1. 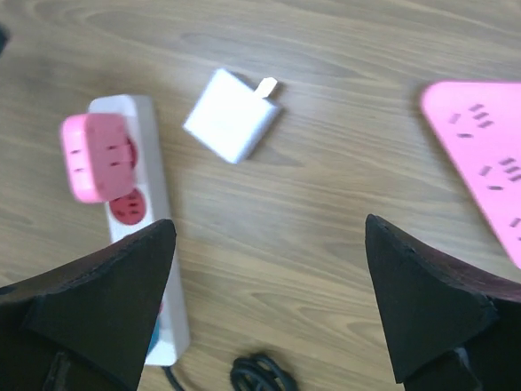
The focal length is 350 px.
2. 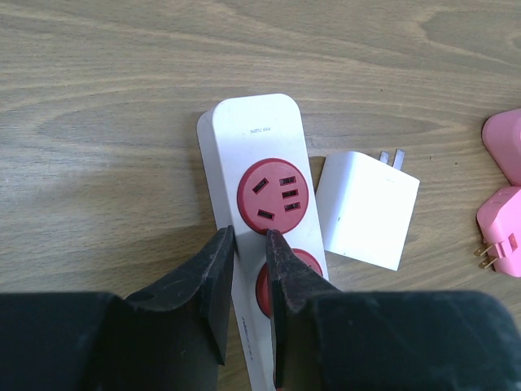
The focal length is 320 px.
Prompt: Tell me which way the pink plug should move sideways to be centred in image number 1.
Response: right

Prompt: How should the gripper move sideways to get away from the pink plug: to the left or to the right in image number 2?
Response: left

